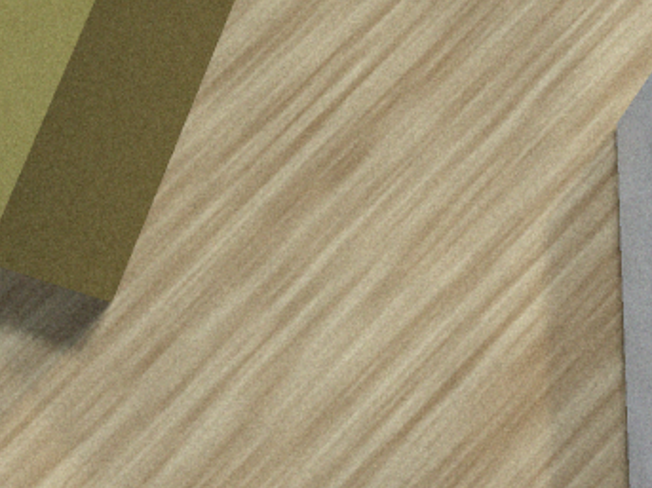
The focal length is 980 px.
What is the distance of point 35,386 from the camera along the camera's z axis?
8.15 inches

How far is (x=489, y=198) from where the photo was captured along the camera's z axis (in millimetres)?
204

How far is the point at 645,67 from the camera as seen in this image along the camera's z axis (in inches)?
8.07

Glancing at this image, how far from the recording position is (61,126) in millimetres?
157

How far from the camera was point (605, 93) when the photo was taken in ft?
0.67

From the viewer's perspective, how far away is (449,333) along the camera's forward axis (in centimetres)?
20.0

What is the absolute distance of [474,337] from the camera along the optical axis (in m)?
0.20

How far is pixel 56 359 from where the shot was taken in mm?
207
